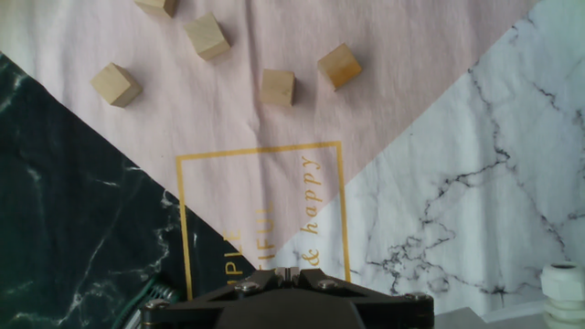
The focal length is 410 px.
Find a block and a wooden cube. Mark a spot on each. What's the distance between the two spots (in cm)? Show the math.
Block: pixel (204, 31), depth: about 39.6 cm
Wooden cube: pixel (114, 83), depth: about 39.8 cm
Offset in the image plane: about 9.9 cm
Depth offset = 39.8 - 39.6 = 0.2 cm
Straight-line distance = sqrt(offset in the image plane^2 + depth offset^2) = sqrt(9.9^2 + 0.2^2) = 9.9 cm
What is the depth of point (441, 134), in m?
0.42
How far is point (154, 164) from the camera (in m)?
0.43
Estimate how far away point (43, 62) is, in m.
0.43
